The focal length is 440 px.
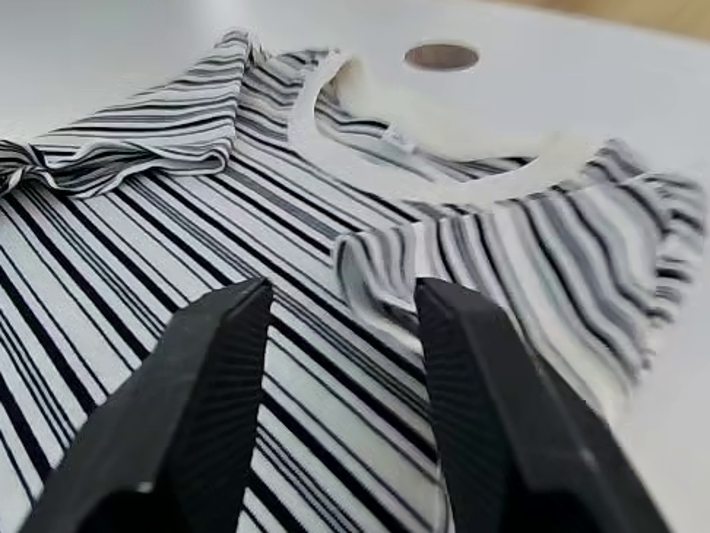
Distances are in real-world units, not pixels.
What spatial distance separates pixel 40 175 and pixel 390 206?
16.9cm

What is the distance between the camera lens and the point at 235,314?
0.261 ft

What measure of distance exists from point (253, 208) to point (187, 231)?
3.0 centimetres

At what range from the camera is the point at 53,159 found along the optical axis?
213 millimetres

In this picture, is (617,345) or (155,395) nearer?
(155,395)

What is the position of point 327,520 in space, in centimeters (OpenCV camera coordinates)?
(-0.7, 6.3, 11.0)

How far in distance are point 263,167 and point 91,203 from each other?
0.268 ft

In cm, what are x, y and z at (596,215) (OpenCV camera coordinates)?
(8.7, -1.8, 16.0)

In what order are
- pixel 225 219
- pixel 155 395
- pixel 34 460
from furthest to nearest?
pixel 225 219, pixel 34 460, pixel 155 395

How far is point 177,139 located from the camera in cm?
23.4

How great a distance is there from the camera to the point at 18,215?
0.664 ft

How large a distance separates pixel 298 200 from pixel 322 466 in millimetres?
119

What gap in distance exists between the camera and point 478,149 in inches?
8.71

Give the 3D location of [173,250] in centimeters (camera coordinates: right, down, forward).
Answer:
(-7.5, -0.7, 18.2)

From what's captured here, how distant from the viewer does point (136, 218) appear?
0.20 m

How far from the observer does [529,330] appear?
14.0cm

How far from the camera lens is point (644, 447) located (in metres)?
0.12

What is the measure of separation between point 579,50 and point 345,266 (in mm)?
284

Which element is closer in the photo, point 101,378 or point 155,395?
point 155,395

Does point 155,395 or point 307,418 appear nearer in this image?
point 155,395

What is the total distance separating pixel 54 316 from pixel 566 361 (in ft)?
0.57

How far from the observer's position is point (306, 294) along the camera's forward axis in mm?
162

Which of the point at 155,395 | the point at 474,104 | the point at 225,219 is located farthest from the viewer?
the point at 474,104
